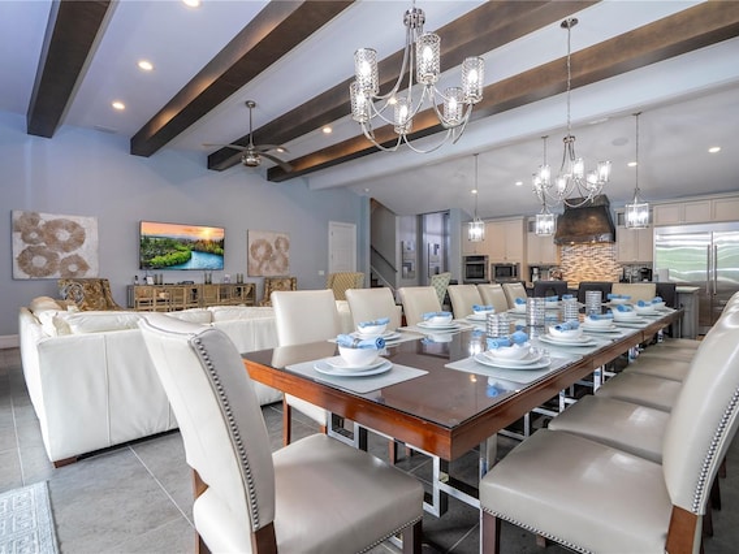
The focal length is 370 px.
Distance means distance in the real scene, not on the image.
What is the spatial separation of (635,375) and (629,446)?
38.1 inches

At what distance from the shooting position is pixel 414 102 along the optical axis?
15.1 feet

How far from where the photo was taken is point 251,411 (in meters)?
0.79

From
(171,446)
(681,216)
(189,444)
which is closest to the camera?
(189,444)

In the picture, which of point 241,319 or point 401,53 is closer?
point 241,319

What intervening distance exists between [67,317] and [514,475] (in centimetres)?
255

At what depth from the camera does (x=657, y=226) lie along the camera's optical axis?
676 centimetres

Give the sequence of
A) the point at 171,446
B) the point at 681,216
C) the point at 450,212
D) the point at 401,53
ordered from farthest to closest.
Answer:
the point at 450,212, the point at 681,216, the point at 401,53, the point at 171,446

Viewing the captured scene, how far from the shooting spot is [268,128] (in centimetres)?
531

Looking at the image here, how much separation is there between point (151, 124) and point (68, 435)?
462cm

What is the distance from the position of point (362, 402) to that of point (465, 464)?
134 centimetres

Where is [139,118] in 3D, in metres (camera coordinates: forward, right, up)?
(5.31, -3.23, 2.22)

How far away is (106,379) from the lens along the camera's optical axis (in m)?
2.23

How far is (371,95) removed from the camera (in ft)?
6.93

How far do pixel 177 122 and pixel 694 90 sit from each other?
565 centimetres

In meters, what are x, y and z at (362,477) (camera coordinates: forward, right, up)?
(1.08, -0.02, -0.58)

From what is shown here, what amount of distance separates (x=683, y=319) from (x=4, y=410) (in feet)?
21.4

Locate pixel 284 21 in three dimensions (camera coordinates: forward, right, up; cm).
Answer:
(280, -64, 191)

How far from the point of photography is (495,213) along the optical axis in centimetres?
887

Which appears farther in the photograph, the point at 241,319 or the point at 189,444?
the point at 241,319

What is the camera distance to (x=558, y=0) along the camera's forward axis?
99.4 inches

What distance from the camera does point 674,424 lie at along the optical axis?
0.97 metres

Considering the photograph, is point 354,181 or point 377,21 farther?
point 354,181
